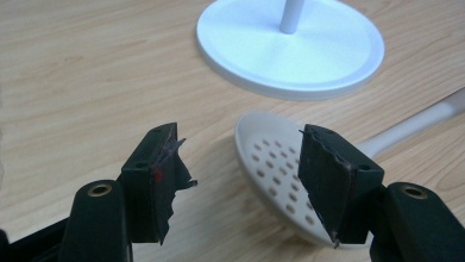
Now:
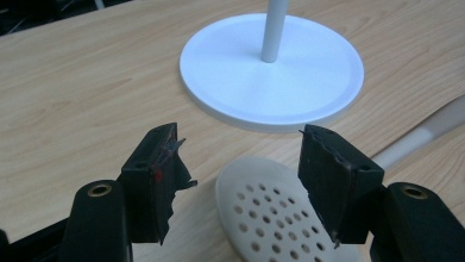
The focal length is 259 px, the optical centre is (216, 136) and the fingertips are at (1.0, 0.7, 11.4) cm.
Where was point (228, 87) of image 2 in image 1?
[246, 54]
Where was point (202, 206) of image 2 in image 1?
[215, 161]
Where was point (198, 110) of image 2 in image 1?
[213, 73]
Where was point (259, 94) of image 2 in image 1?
[277, 62]
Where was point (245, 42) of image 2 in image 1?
[264, 14]
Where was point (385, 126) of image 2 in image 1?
[405, 101]
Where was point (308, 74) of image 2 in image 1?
[327, 47]
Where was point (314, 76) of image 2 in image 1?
[333, 50]
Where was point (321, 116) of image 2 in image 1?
[338, 86]
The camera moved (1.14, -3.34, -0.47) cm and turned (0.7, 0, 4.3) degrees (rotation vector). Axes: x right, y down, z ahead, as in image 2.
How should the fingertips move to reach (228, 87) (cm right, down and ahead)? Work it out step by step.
Match in image 1: (246, 54)
Lens distortion: small
Without the rotation = (246, 54) rotated by (-0.7, 0, -4.3) degrees = (240, 55)
Shift in y = 55 − 87 = -32 px
Pixels from centre = 55 − 136 = -81 px
Depth = (focal length × move down − pixels from centre × move ahead) ÷ shift = (259 × (-3.34) − (-81) × (-0.47)) ÷ (-32) = (-865.06 − 38.07) ÷ (-32) = -903.13 ÷ (-32) = 28.2 cm
Right of the camera = (x − centre x) × depth ÷ focal length = (228 − 216) × 28.2 ÷ 259 = 1.3 cm
Down from the camera = (y − centre y) × depth ÷ focal length = (87 − 136) × 28.2 ÷ 259 = -5.3 cm
Offset = (right, down, depth) − fingertips = (1.3, -5.3, 28.2) − (1.0, 0.7, 11.4) = (0.3, -6.0, 16.8) cm
Between the fingers? no
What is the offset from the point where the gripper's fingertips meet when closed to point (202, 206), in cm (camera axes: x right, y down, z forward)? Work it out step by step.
Match in image 1: (215, 161)
Lens distortion: small
Without the rotation = (215, 161) rotated by (-0.7, 0, -4.3) degrees = (217, 164)
Shift in y = 164 − 206 = -42 px
Pixels from centre = 164 − 136 = 28 px
Depth = (focal length × move down − pixels from centre × move ahead) ÷ shift = (259 × (-3.34) − 28 × (-0.47)) ÷ (-42) = (-865.06 − (-13.16)) ÷ (-42) = -851.9 ÷ (-42) = 20.3 cm
Right of the camera = (x − centre x) × depth ÷ focal length = (202 − 216) × 20.3 ÷ 259 = -1.1 cm
Down from the camera = (y − centre y) × depth ÷ focal length = (206 − 136) × 20.3 ÷ 259 = 5.5 cm
Offset = (right, down, depth) − fingertips = (-1.1, 5.5, 20.3) − (1.0, 0.7, 11.4) = (-2.1, 4.8, 8.9) cm
Between the fingers? no
